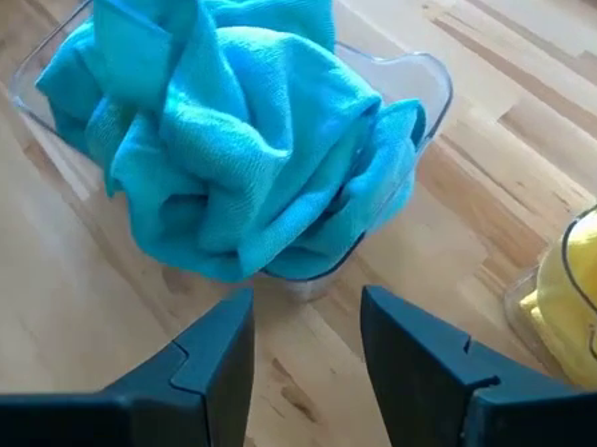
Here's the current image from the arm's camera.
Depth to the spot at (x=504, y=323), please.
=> It's about 31.4 cm away.
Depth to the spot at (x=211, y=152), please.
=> It's about 20.1 cm away.
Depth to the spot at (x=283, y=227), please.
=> It's about 22.2 cm away.
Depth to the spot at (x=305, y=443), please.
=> It's about 28.7 cm away.
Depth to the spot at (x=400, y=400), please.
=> It's about 8.3 cm away.
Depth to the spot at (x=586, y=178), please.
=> It's about 35.5 cm away.
